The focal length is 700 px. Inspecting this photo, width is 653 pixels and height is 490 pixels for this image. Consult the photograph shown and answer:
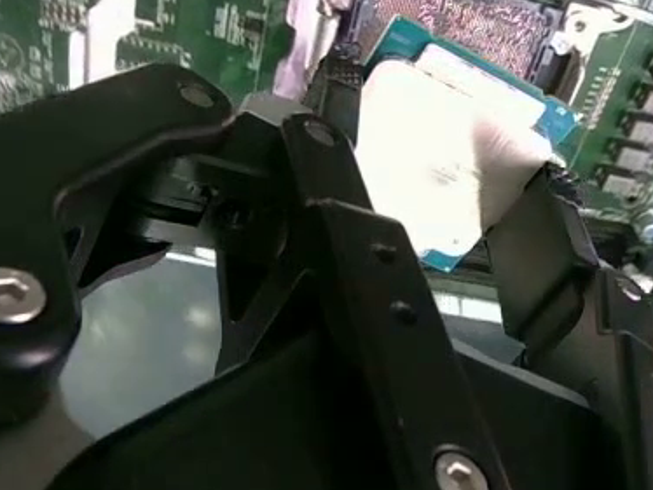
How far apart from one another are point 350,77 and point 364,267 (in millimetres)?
61

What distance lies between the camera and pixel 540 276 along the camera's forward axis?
0.131 m

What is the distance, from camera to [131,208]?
4.07 inches

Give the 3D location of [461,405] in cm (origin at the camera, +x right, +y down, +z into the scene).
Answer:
(1.4, 1.6, 7.0)

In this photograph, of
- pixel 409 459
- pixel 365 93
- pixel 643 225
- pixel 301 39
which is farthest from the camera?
pixel 643 225

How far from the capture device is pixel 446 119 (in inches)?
5.49

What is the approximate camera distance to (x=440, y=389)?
0.070m

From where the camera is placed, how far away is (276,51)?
0.210 m

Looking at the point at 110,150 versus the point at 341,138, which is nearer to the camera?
the point at 110,150

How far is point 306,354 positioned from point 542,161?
88 millimetres

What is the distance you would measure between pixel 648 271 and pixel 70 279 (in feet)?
0.686

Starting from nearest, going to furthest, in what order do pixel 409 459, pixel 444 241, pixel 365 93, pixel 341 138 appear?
pixel 409 459, pixel 341 138, pixel 365 93, pixel 444 241

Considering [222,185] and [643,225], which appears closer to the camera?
[222,185]

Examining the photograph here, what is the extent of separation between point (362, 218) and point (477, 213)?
0.235 feet

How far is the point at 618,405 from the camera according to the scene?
0.085 metres

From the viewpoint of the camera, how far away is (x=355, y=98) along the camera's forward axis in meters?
0.126

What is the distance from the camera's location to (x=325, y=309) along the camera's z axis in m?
0.081

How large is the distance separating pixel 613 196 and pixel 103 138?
0.192 meters

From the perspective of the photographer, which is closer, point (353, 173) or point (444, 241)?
point (353, 173)

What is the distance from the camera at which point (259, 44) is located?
0.209 m

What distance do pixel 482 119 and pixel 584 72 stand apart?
77mm

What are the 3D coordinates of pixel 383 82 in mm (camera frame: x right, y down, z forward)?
(11, -32, 135)

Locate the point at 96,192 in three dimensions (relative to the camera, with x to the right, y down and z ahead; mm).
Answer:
(-28, -6, 86)
